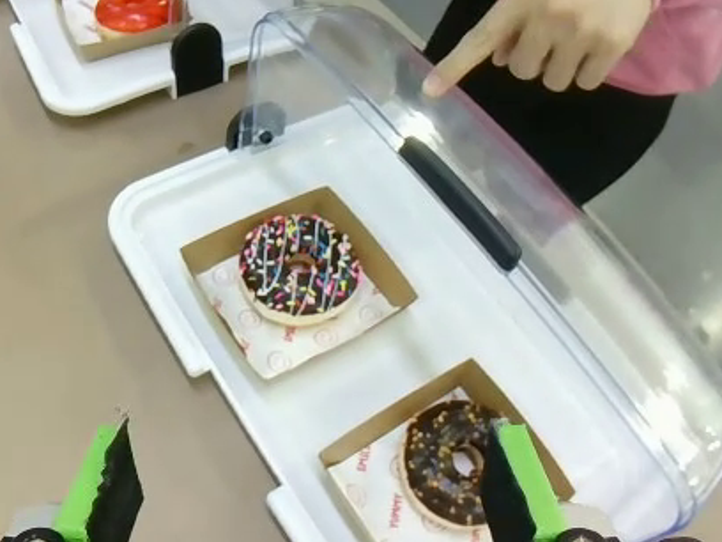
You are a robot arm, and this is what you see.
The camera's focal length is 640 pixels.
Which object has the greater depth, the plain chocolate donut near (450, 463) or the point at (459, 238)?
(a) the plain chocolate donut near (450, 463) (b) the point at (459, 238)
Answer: b
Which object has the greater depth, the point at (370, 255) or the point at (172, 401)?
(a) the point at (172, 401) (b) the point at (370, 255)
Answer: b
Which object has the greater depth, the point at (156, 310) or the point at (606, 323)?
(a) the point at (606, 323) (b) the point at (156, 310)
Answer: b
